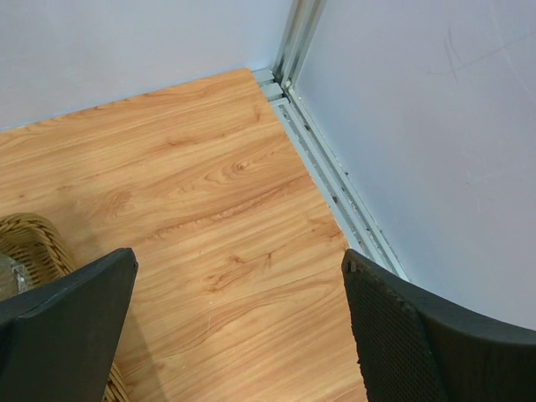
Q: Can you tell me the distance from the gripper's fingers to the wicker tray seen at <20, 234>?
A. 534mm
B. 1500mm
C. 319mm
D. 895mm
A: C
